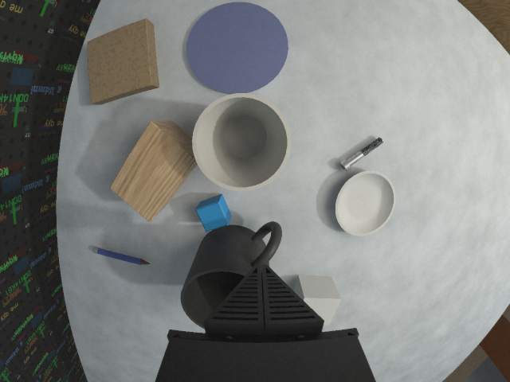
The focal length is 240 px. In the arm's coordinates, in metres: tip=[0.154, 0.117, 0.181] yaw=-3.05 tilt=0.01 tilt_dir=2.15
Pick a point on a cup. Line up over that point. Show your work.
Cup: pixel (241, 142)
Spot straight below the gripper: (258, 219)
Gap right in the image ≈ -0.017 m
Gap up in the image ≈ 0.086 m
Image right, in the arm's axes = (cos(yaw), sin(yaw)) = (cos(-3.05), sin(-3.05)) = (-0.996, -0.091)
Image up, in the arm's axes = (-sin(yaw), cos(yaw)) = (0.091, -0.996)
Move = gap right × image right + gap up × image up = -0.017 × (-0.996, -0.091) + 0.086 × (0.091, -0.996) = (0.025, -0.084) m
Goal = tip + move = (0.154, 0.117) + (0.025, -0.084) = (0.179, 0.033) m
Distance to move = √(0.025² + (-0.084)²) = 0.088 m
Lined up before moving (within 0.02 m)? 0.088 ≥ 0.02, so no
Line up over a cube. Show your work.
Cube: pixel (213, 212)
Spot straight below the gripper: (258, 219)
Gap right in the image ≈ -0.044 m
Gap up in the image ≈ 0.019 m
Image right, in the arm's axes = (cos(yaw), sin(yaw)) = (cos(-3.05), sin(-3.05)) = (-0.996, -0.091)
Image up, in the arm's axes = (-sin(yaw), cos(yaw)) = (0.091, -0.996)
Move = gap right × image right + gap up × image up = -0.044 × (-0.996, -0.091) + 0.019 × (0.091, -0.996) = (0.046, -0.015) m
Goal = tip + move = (0.154, 0.117) + (0.046, -0.015) = (0.200, 0.102) m
Distance to move = √(0.046² + (-0.015)²) = 0.048 m
Lined up before moving (within 0.02 m)? 0.048 ≥ 0.02, so no
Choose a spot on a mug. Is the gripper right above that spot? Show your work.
Mug: pixel (225, 256)
Spot straight below the gripper: (258, 219)
Gap right in the image ≈ -0.030 m
Gap up in the image ≈ -0.006 m
Image right, in the arm's axes = (cos(yaw), sin(yaw)) = (cos(-3.05), sin(-3.05)) = (-0.996, -0.091)
Image up, in the arm's axes = (-sin(yaw), cos(yaw)) = (0.091, -0.996)
Move = gap right × image right + gap up × image up = -0.030 × (-0.996, -0.091) + (-0.006) × (0.091, -0.996) = (0.029, 0.009) m
Goal = tip + move = (0.154, 0.117) + (0.029, 0.009) = (0.183, 0.126) m
Distance to move = √(0.029² + 0.009²) = 0.030 m
Lined up (within 0.02 m)? 0.030 ≥ 0.02, so no
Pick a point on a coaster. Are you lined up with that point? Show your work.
Coaster: pixel (237, 48)
Spot straight below the gripper: (258, 219)
Gap right in the image ≈ -0.021 m
Gap up in the image ≈ 0.184 m
Image right, in the arm's axes = (cos(yaw), sin(yaw)) = (cos(-3.05), sin(-3.05)) = (-0.996, -0.091)
Image up, in the arm's axes = (-sin(yaw), cos(yaw)) = (0.091, -0.996)
Move = gap right × image right + gap up × image up = -0.021 × (-0.996, -0.091) + 0.184 × (0.091, -0.996) = (0.038, -0.181) m
Goal = tip + move = (0.154, 0.117) + (0.038, -0.181) = (0.192, -0.064) m
Distance to move = √(0.038² + (-0.181)²) = 0.185 m
Lined up (within 0.02 m)? 0.185 ≥ 0.02, so no
